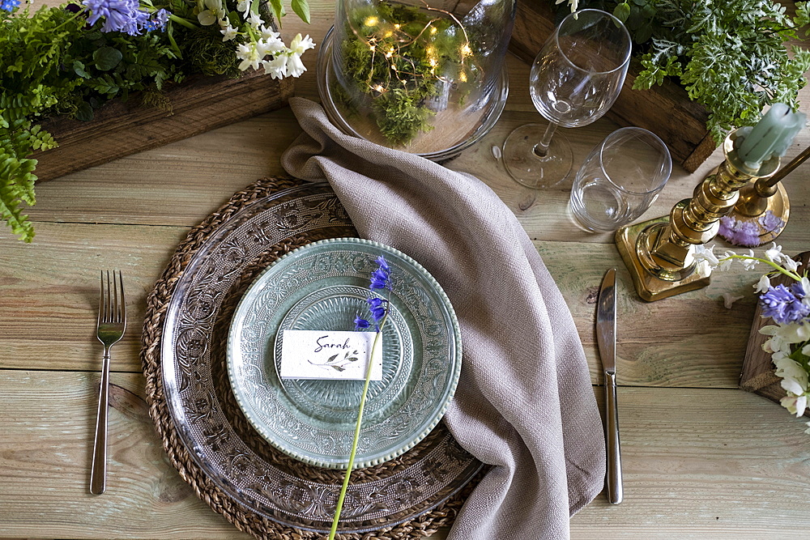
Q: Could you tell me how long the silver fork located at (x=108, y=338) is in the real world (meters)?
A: About 0.193 m.
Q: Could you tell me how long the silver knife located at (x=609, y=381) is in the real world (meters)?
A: About 0.206 m.
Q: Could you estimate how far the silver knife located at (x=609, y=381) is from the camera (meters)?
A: About 0.763 m.
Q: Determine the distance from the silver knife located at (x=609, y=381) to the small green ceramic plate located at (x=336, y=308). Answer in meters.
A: About 0.250 m.
